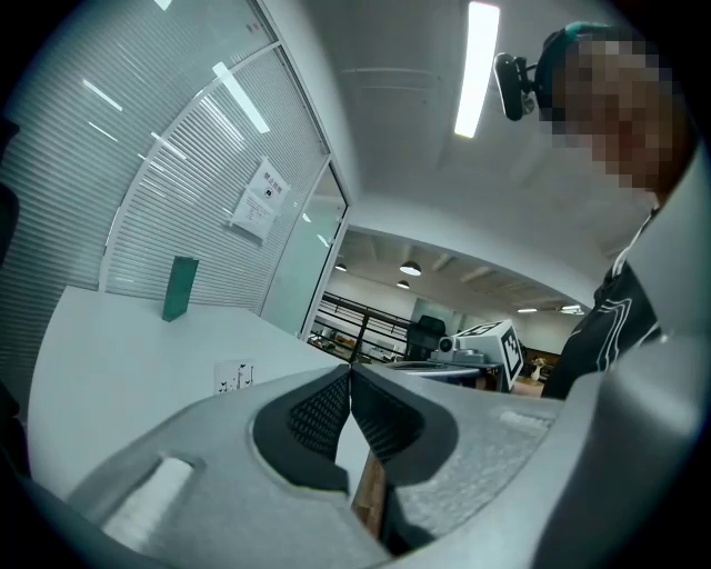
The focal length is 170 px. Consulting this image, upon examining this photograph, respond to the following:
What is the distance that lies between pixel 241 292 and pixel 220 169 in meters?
0.79

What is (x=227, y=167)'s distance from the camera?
673 mm

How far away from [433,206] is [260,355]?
275.1 centimetres

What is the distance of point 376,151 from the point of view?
7.627 feet

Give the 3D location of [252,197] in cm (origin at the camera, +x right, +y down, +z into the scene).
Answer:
(-63.0, -53.3, 89.7)

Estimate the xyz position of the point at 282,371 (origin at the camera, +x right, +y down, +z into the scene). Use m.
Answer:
(-0.253, 0.322, 0.535)

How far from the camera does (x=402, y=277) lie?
4.78 meters

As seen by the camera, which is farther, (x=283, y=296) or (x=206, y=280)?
(x=283, y=296)

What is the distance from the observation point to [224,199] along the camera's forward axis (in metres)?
0.74

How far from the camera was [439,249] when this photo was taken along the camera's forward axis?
2.26m

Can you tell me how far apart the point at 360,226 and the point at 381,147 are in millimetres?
1352

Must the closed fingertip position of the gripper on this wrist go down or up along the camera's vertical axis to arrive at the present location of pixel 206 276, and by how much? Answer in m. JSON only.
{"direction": "up", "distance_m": 0.087}

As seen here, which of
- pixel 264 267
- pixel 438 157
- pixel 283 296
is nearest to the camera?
pixel 264 267

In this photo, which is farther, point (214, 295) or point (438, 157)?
point (438, 157)

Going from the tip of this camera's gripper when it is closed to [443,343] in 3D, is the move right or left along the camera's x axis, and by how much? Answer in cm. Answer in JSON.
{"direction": "right", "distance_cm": 11.6}

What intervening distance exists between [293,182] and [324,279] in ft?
4.52

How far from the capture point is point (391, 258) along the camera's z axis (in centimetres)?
491.3

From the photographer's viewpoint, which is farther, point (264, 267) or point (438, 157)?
point (438, 157)

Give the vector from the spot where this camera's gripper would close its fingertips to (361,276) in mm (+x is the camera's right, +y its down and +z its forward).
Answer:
(240, -232, 4881)

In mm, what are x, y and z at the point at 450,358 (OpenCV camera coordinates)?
(124, 98, 186)

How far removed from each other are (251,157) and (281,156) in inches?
10.55

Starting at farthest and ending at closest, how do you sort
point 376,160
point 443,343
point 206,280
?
point 376,160 → point 206,280 → point 443,343

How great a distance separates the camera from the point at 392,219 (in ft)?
7.86

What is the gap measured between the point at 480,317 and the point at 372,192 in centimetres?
469.9

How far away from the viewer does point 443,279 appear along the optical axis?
4731mm

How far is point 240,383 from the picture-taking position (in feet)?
0.91

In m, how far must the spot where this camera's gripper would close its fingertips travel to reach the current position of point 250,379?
0.33
